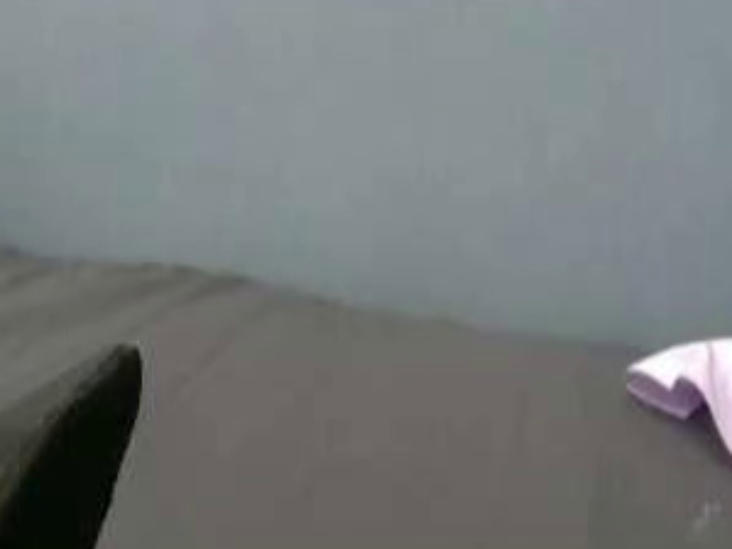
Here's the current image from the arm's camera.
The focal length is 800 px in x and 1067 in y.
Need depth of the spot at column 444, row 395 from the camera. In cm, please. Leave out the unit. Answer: 64.5
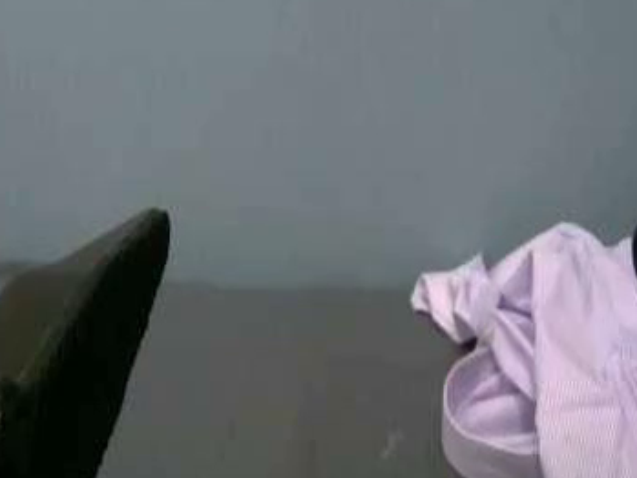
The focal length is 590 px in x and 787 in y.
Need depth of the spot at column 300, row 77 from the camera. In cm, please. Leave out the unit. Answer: 68.6
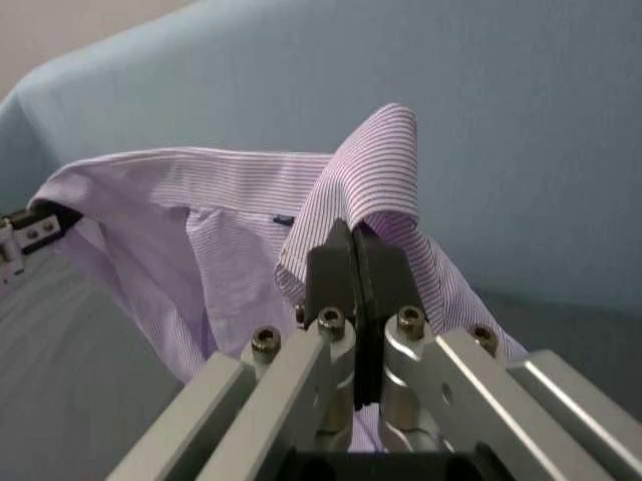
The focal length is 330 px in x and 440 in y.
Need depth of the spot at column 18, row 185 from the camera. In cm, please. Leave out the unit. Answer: 109.3
